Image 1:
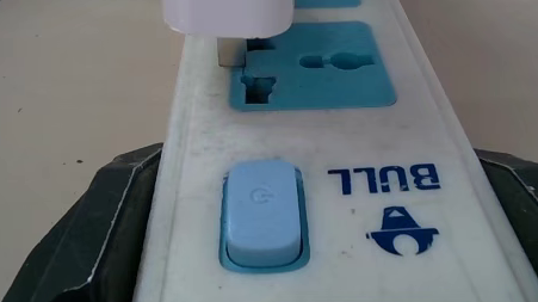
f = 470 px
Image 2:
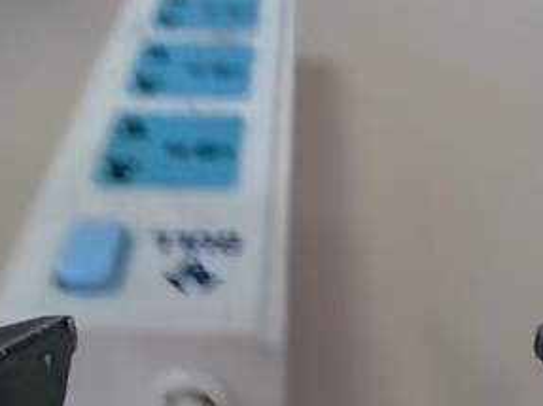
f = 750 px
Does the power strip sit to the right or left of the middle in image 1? Right.
